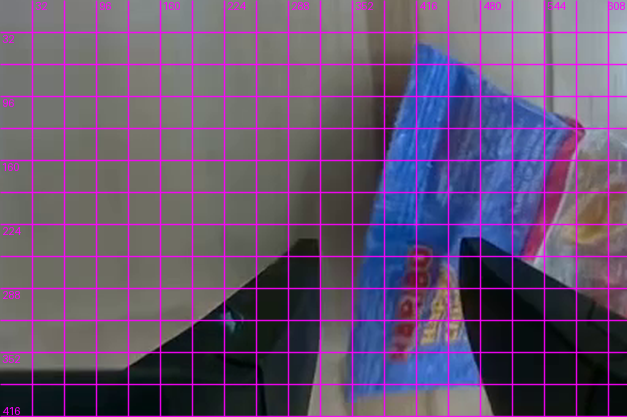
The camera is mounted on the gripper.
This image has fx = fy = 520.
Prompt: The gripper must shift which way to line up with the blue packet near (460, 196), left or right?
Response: Looks like right.

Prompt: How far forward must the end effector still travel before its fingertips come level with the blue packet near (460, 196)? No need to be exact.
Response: Close to 8 mm.

